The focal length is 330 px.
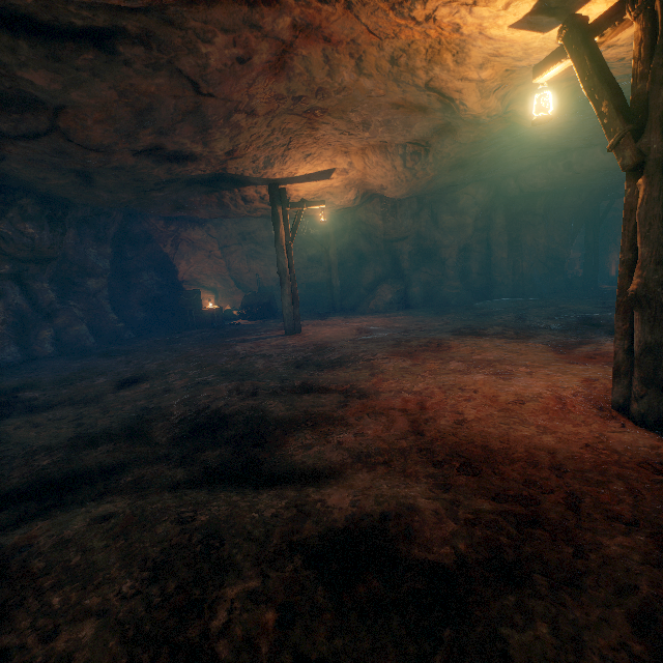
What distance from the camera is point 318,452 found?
3.51 m

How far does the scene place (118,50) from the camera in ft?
14.8

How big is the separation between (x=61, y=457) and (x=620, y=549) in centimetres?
524

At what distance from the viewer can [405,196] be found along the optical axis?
1243cm

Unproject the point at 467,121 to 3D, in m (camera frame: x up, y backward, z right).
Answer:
(4.62, -7.30, 3.00)

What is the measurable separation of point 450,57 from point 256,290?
15898mm

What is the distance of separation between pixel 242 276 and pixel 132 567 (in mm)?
18496

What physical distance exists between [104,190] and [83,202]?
149cm

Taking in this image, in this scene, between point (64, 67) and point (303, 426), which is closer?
point (303, 426)

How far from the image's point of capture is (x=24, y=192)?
939cm

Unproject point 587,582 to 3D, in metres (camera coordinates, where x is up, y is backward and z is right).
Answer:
(-1.36, -1.80, 1.39)

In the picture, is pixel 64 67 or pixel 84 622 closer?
pixel 84 622

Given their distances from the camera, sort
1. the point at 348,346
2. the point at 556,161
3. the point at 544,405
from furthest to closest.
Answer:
the point at 556,161 → the point at 348,346 → the point at 544,405

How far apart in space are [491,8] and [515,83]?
255cm

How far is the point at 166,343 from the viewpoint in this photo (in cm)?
1136

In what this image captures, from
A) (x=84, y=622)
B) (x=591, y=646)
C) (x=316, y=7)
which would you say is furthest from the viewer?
(x=316, y=7)

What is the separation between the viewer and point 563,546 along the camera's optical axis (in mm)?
2059

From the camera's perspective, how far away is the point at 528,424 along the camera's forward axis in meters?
3.60

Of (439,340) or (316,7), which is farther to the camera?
(439,340)

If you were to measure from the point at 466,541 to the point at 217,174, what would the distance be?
33.5 ft

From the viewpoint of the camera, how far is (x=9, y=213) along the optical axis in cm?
943

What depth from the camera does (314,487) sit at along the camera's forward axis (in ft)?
9.57

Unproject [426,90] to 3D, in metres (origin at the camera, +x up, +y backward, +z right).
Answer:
(4.57, -6.29, 1.80)
